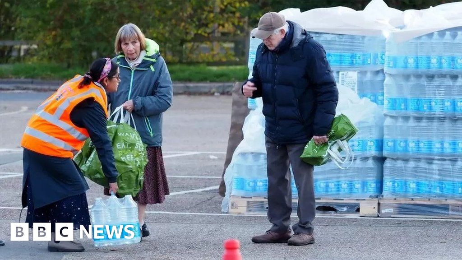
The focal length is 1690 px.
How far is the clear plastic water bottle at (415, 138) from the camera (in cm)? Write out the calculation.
Endpoints: (414, 117), (413, 154)
True size ≈ 33.9 cm
Size in pixels = sqrt((414 - 413)^2 + (154 - 117)^2) = 37 px
Distance from the camera = focal length * true size / size in pixels = 1690 * 33.9 / 37 = 1548.4 cm
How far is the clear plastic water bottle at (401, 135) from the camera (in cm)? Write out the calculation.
Endpoints: (402, 117), (402, 154)
True size ≈ 33.7 cm
Size in pixels = 154 - 117 = 37 px
Distance from the camera = focal length * true size / size in pixels = 1690 * 33.7 / 37 = 1539.3 cm
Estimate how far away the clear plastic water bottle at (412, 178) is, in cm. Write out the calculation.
Endpoints: (417, 161), (407, 194)
True size ≈ 31.1 cm
Size in pixels = sqrt((417 - 407)^2 + (194 - 161)^2) = 34 px
Distance from the camera = focal length * true size / size in pixels = 1690 * 31.1 / 34 = 1545.9 cm
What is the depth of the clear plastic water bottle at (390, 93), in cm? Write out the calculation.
Endpoints: (389, 74), (389, 112)
True size ≈ 34.5 cm
Size in pixels = 112 - 74 = 38 px
Distance from the camera = focal length * true size / size in pixels = 1690 * 34.5 / 38 = 1534.3 cm
